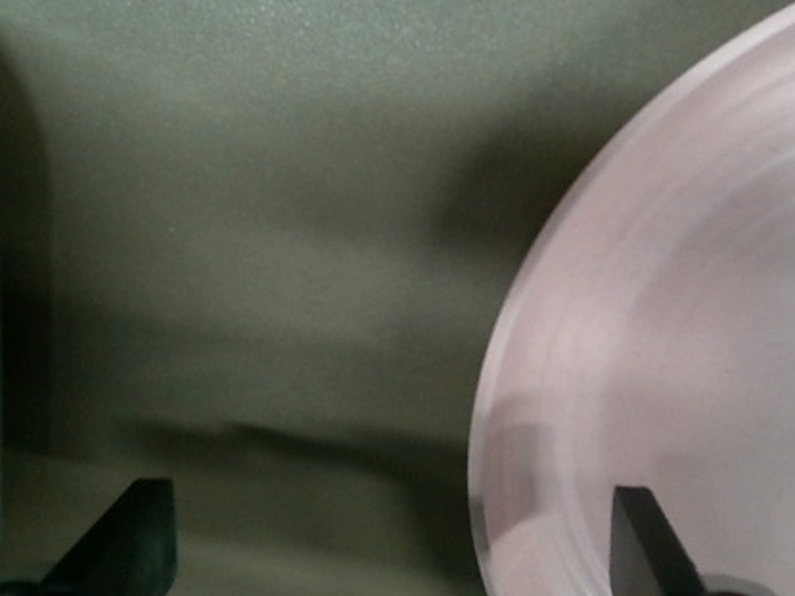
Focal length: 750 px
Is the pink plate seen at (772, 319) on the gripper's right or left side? Right.
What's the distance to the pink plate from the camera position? Roughly 6.2 in.
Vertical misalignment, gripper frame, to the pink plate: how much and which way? 1.8 in up.
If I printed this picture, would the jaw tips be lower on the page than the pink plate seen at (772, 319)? Yes.
